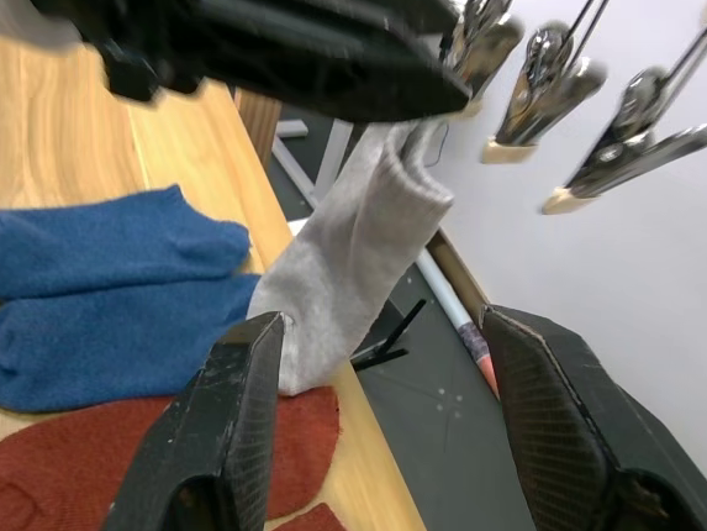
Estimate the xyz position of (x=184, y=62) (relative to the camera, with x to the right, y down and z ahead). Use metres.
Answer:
(-0.041, -0.049, 0.116)

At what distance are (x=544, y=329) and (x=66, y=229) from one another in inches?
12.72

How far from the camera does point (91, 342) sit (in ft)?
0.866

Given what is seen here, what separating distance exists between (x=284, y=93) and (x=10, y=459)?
0.208 meters

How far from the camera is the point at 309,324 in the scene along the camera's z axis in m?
0.267

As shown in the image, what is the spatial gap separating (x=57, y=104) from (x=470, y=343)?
99.9 centimetres

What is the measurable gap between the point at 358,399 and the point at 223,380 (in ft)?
0.799

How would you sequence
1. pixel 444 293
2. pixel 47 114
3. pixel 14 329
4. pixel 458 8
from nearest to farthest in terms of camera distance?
pixel 458 8 → pixel 14 329 → pixel 47 114 → pixel 444 293

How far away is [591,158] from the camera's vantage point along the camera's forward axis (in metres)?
0.152

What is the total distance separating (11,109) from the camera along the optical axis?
0.391 metres

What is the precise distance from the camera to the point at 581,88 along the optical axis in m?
0.150

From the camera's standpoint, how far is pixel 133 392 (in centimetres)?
25.3

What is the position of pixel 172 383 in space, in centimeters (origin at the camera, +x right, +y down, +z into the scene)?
(-10.0, 6.5, 26.1)

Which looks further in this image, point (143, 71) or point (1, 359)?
point (1, 359)

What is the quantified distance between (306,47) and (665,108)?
10.7 centimetres

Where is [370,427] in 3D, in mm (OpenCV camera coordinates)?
(11, 99, 293)

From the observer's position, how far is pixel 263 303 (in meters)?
0.285

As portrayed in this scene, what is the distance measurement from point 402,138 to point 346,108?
0.244 feet

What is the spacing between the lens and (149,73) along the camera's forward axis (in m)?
0.111

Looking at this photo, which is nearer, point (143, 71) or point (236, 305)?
point (143, 71)

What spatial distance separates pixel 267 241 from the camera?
0.372 meters

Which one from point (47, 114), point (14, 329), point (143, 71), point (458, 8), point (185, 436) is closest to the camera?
point (185, 436)

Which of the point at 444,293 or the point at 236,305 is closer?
the point at 236,305
